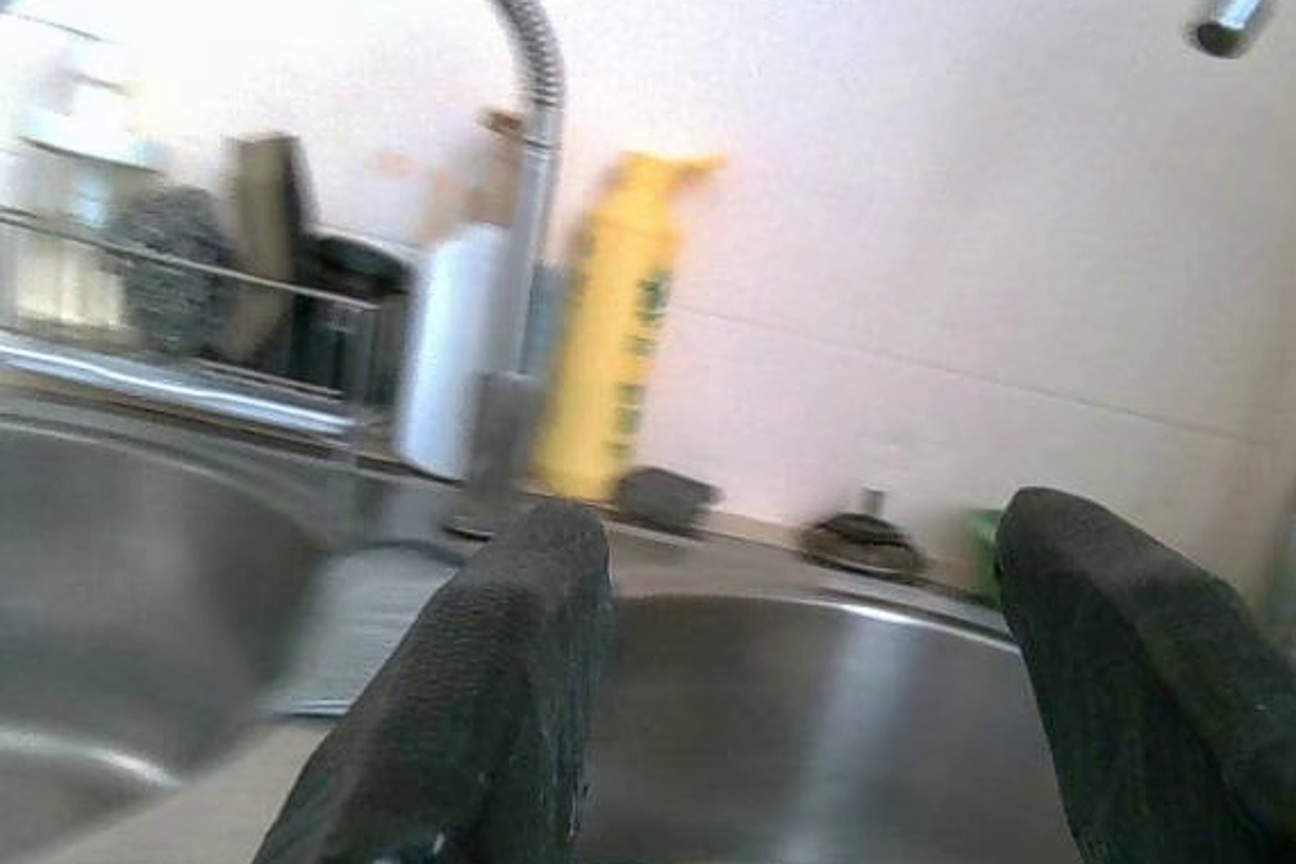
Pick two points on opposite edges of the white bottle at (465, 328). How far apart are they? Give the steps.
Physical size ≈ 18.8 cm
Edges: (441, 477), (500, 113)
Apparent size = √((500 - 441)² + (477 - 113)²) = 369 px
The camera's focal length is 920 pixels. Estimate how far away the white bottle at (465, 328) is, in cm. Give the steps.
Distance from the camera = focal length × physical size / apparent size = 920 × 18.8 / 369 = 46.9 cm
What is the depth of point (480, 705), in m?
0.06
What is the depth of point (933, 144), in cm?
54.1
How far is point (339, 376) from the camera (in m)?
0.48
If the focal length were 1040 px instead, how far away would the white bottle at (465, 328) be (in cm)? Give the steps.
Distance from the camera = focal length × physical size / apparent size = 1040 × 18.8 / 369 = 53.0 cm
